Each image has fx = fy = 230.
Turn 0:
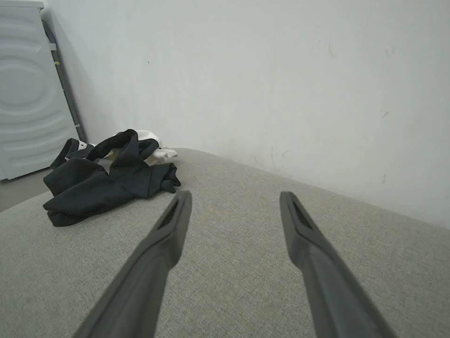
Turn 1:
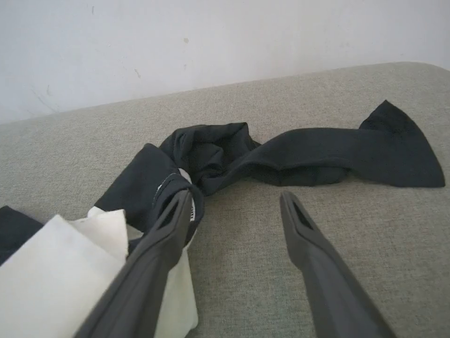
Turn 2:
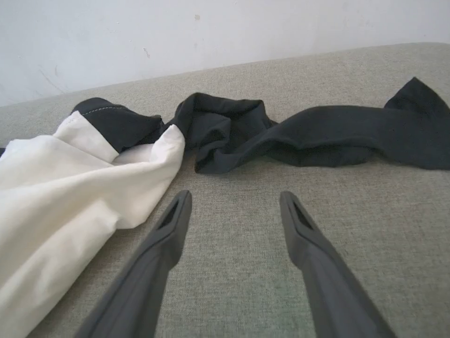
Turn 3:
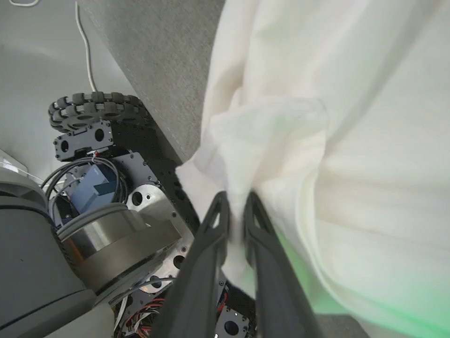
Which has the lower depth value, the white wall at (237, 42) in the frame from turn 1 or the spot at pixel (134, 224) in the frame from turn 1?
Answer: the spot at pixel (134, 224) in the frame from turn 1
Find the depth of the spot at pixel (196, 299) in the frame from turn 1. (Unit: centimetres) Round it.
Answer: 16 centimeters
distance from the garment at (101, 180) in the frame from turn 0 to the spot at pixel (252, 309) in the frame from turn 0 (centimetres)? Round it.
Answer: 29 centimeters
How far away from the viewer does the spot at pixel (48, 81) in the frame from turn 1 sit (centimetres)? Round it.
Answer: 53 centimeters
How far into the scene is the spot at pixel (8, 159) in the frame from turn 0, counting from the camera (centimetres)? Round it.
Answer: 134 centimeters
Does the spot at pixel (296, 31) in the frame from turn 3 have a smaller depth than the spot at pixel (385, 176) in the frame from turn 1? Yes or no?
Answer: yes
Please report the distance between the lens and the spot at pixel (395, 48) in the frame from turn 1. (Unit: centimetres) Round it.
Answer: 42 centimeters
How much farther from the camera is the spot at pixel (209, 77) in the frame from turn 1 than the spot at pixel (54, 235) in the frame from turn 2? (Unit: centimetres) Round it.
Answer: 34 centimeters
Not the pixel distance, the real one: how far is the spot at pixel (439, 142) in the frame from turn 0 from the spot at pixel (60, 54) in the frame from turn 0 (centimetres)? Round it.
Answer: 184 centimeters
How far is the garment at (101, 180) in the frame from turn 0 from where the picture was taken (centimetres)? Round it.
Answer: 37 centimeters
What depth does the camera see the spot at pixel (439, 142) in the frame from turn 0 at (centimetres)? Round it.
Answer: 36 centimeters
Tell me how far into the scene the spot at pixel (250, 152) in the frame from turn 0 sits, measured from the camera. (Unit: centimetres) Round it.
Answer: 66 centimeters
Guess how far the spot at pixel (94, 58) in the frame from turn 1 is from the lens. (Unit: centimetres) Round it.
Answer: 48 centimeters
